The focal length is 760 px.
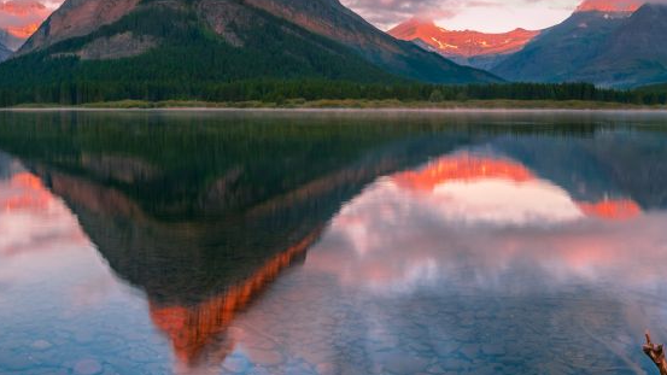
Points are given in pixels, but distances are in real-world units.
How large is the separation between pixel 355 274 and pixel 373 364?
8.36 metres

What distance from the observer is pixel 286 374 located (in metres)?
16.4

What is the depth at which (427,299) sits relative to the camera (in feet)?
75.2

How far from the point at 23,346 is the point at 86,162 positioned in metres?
48.3

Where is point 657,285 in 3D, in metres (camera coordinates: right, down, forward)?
(9.70, 2.93, 25.65)

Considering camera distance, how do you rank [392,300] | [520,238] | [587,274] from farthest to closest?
1. [520,238]
2. [587,274]
3. [392,300]

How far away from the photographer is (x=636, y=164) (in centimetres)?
6749

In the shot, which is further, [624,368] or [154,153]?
[154,153]

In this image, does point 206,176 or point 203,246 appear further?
point 206,176

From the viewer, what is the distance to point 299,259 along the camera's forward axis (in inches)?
1083

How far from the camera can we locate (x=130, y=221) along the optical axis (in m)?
34.7

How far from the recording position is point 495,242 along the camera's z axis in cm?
3198

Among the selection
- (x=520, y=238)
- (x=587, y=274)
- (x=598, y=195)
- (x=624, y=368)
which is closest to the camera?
(x=624, y=368)

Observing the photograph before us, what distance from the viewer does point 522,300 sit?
23122mm

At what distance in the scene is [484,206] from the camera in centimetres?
4145

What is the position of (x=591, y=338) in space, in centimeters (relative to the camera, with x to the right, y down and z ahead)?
(603, 359, 1996)

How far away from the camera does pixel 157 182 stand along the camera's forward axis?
49.1 m

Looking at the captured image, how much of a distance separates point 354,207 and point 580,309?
18388mm

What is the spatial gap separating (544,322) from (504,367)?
3.98 metres

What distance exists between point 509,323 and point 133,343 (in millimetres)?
9598

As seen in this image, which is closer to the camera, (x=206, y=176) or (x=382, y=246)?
(x=382, y=246)

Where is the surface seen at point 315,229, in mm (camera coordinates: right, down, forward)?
(-914, 1805, 33397)

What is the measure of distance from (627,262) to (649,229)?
310 inches
